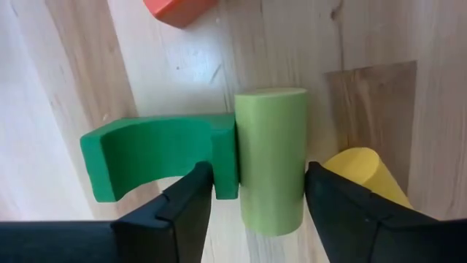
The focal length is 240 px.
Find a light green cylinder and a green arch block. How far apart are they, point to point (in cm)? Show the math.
Light green cylinder: at (270, 108), depth ≈ 8.2 cm
Green arch block: at (141, 150), depth ≈ 10.1 cm
Offset in the image plane ≈ 5.5 cm
Depth offset = 10.1 − 8.2 = 1.9 cm
Total distance = √(offset in the image plane² + depth offset²) = √(5.5² + 1.9²) = 5.8 cm
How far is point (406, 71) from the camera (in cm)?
10.1
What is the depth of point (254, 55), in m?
0.10
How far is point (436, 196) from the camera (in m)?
0.12
